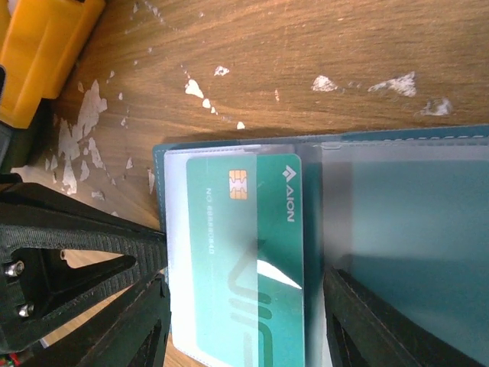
Is there more horizontal room between the holder at pixel (397, 198) and the left edge of the photo than between it and the right edge? Yes.
If the image were rotated by two quarter turns, would the holder at pixel (397, 198) sit on the left or right? Left.
